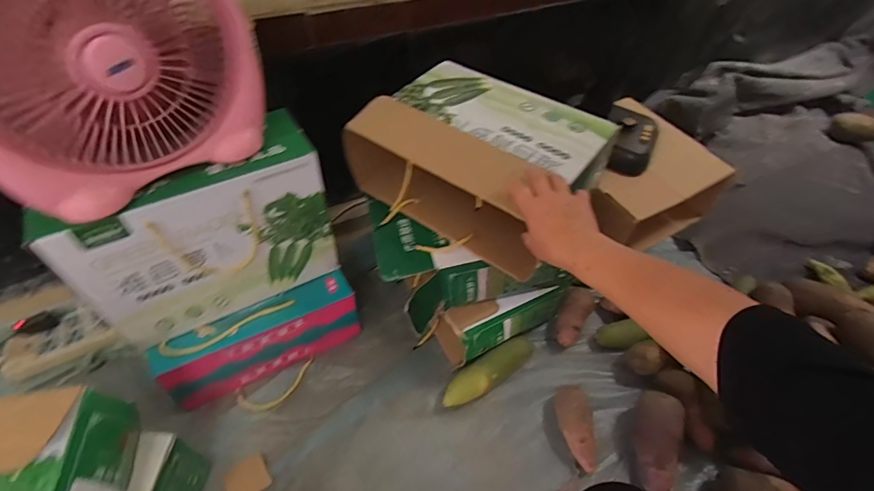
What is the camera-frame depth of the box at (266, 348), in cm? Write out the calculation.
Edges: (158, 382), (355, 300)
Real size parallel to the image plane ≈ 38.8 cm
Apparent size = √((355 - 158)² + (382 - 300)²) = 213 px
Focal length ≈ 440 px
Depth = focal length × real size / apparent size = 440 × 38.8 / 213 = 80.2 cm
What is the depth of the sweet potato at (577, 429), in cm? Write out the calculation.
Edges: (566, 385), (589, 473)
Real size parallel to the image plane ≈ 16.0 cm
Apparent size = √((589 - 566)² + (473 - 385)²) = 91 px
Depth = focal length × real size / apparent size = 440 × 16.0 / 91 = 77.4 cm
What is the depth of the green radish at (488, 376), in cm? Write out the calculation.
Edges: (442, 403), (531, 341)
Real size parallel to the image plane ≈ 20.5 cm
Apparent size = √((531 - 442)² + (403 - 341)²) = 108 px
Depth = focal length × real size / apparent size = 440 × 20.5 / 108 = 83.5 cm
